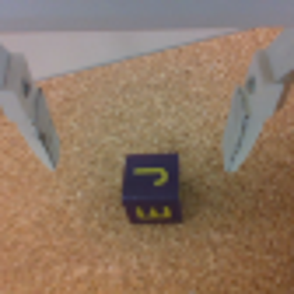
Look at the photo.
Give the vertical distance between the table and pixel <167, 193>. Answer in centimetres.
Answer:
3.5 cm
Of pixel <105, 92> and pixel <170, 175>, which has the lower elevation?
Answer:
pixel <105, 92>
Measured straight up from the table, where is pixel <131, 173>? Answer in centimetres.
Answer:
3.6 cm
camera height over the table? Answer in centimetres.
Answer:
23.2 cm
